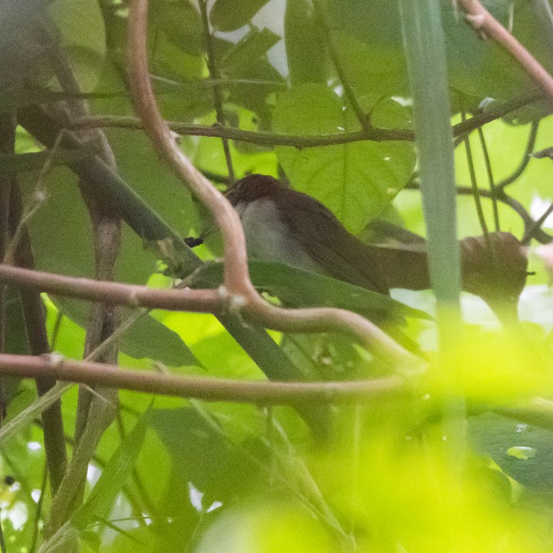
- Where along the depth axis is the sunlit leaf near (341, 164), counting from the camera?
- 591 mm
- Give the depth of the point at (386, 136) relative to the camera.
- 556 mm
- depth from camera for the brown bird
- 603 mm
